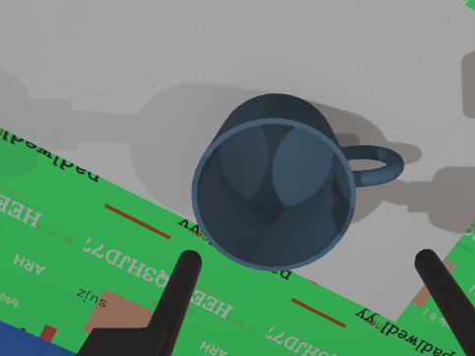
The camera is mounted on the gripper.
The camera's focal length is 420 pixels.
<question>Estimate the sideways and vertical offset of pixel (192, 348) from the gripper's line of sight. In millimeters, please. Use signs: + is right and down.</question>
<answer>-92, 192</answer>
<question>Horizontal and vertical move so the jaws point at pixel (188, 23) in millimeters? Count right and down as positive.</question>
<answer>-73, -85</answer>
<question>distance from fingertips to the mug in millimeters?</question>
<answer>177</answer>
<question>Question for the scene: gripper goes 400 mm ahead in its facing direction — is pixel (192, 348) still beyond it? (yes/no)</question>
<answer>No</answer>
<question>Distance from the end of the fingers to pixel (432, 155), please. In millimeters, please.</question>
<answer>207</answer>
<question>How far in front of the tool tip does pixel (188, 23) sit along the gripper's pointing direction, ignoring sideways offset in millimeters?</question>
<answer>177</answer>
